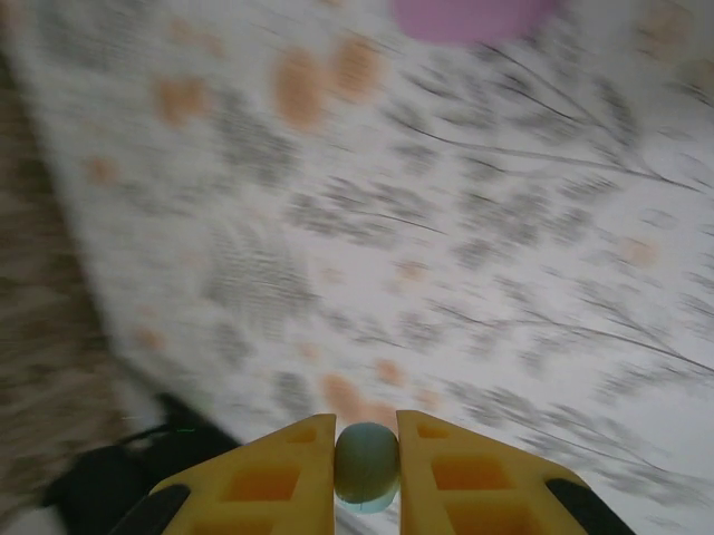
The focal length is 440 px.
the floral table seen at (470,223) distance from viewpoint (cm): 18
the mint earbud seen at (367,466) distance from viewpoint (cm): 8
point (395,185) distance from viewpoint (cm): 20
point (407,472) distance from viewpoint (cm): 7
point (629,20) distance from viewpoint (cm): 13
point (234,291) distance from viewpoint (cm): 34
